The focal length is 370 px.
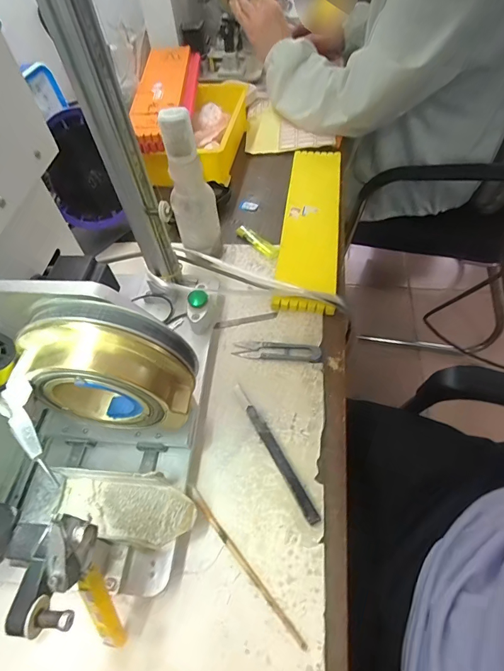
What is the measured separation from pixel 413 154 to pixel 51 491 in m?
0.881

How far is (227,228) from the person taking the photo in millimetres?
564

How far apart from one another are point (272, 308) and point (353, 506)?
0.247 m

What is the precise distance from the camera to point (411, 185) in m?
0.750

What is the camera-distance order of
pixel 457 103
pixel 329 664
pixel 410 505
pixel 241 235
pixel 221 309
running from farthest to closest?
pixel 457 103
pixel 241 235
pixel 221 309
pixel 410 505
pixel 329 664

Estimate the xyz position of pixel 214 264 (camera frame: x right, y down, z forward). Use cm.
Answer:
(-4.7, -9.0, 47.0)

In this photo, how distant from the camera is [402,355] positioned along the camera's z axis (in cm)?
116.0

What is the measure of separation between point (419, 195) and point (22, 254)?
2.436ft

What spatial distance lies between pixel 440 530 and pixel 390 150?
65.8cm

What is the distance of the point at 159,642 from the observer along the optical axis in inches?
11.39

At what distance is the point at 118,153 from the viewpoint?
1.037 ft

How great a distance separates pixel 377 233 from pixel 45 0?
0.801 meters

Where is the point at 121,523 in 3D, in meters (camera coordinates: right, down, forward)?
(-0.112, 0.162, 0.320)

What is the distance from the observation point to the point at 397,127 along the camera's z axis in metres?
0.707

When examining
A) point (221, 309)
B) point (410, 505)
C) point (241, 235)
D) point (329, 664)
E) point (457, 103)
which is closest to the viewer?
point (329, 664)

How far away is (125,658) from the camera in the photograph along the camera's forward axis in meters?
0.283

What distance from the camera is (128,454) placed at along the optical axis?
14.17 inches

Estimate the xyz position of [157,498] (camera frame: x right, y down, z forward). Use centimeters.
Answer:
(-8.4, 14.5, 33.0)

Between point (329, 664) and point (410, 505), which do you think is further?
point (410, 505)

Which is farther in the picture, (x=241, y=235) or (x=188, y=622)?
(x=241, y=235)

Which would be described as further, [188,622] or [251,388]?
[251,388]

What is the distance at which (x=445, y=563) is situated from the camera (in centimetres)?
33.7

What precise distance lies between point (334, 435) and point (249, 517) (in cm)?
11.4
